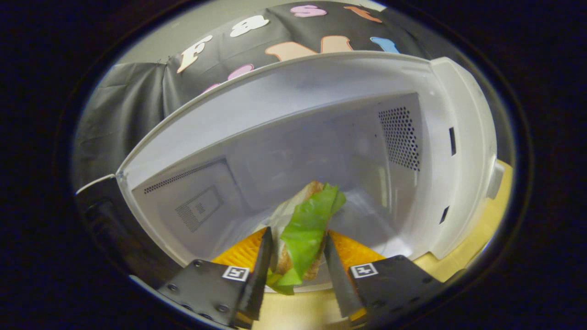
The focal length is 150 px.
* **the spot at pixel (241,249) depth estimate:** 89 mm
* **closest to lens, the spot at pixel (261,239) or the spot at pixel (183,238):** The spot at pixel (261,239)
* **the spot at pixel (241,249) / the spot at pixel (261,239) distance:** 23 mm
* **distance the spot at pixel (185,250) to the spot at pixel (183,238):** 19 mm
